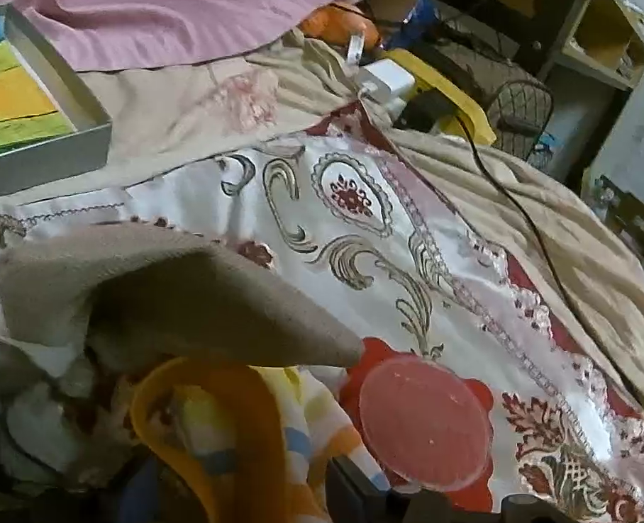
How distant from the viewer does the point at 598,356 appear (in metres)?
0.418

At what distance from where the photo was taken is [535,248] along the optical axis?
490mm

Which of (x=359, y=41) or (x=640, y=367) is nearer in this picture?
(x=640, y=367)

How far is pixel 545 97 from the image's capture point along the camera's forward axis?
71.7cm

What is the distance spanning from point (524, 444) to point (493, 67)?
1.833ft

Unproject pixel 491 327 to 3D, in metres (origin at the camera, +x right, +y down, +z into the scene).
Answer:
(0.131, 0.047, 0.391)

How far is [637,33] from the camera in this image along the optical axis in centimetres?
101.1

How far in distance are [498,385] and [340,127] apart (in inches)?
11.96

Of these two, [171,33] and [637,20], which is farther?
[637,20]

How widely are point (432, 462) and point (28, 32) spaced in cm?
46.1

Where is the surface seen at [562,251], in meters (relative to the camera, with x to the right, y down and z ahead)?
(0.233, -0.016, 0.476)

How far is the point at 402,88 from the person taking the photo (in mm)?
588

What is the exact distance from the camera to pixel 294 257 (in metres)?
0.349

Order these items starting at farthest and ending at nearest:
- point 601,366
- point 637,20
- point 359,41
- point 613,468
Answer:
point 637,20 → point 359,41 → point 601,366 → point 613,468

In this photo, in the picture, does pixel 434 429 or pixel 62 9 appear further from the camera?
pixel 62 9

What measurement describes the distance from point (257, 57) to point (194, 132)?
182 millimetres

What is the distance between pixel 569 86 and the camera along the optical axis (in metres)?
1.729

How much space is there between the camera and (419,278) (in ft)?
1.292

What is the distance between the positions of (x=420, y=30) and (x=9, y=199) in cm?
59.1

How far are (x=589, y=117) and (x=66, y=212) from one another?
6.214 feet

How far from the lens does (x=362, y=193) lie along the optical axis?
437mm

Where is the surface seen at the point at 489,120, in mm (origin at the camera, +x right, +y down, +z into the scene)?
(227, -192, 673)

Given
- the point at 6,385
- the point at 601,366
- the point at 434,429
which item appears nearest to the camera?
the point at 6,385
